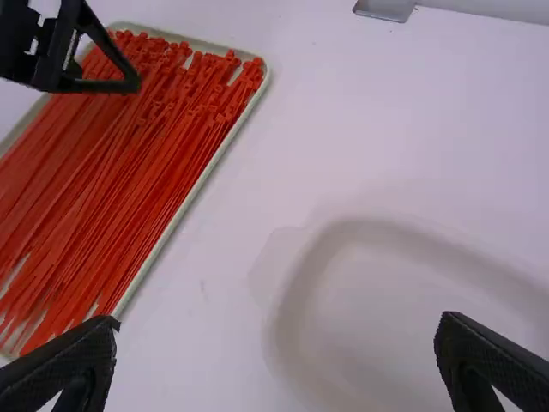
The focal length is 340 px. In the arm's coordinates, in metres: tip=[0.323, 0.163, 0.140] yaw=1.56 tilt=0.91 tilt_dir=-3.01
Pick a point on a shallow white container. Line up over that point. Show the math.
Shallow white container: pixel (404, 318)
Where the gripper would land: (322, 354)
Offset right in the picture ≈ 0.063 m
Offset up in the picture ≈ 0.023 m
Picture right, in the arm's axes = (cos(yaw), sin(yaw)) = (cos(1.56), sin(1.56)) = (0.011, 1.000)
Picture up, in the arm's axes = (-sin(yaw), cos(yaw)) = (-1.000, 0.011)
Move = offset right · picture right + offset up · picture up = 0.063 · (0.011, 1.000) + 0.023 · (-1.000, 0.011) = (-0.022, 0.063) m
New position = tip + move = (0.323, 0.163) + (-0.022, 0.063) = (0.301, 0.226) m
Distance to move = √((-0.022)² + 0.063²) = 0.067 m
Lined up before the move (within 0.02 m)? 0.067 ≥ 0.02, so no
